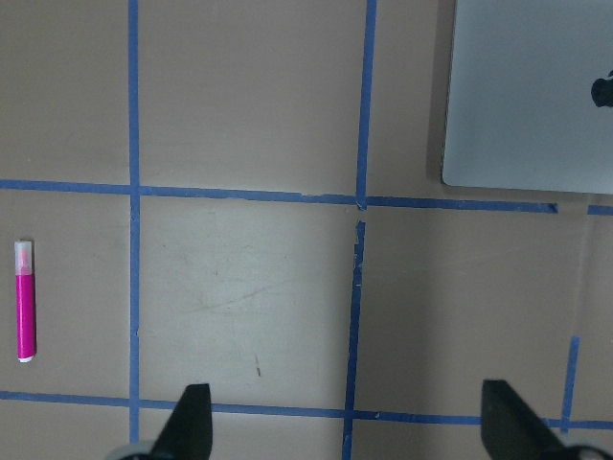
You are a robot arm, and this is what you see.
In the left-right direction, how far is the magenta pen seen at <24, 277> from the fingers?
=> Probably 12.6 in to the left.
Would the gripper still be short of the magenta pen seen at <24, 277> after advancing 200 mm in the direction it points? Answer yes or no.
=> yes
